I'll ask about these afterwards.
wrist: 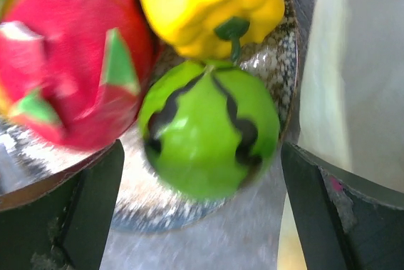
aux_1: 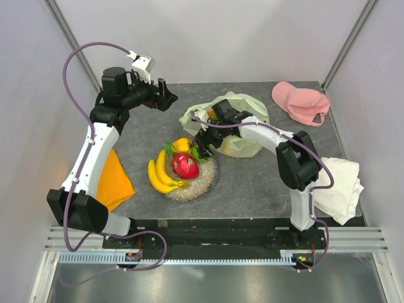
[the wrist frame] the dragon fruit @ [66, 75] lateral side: Left.
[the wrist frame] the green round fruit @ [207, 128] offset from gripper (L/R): Right 0.1 inches.
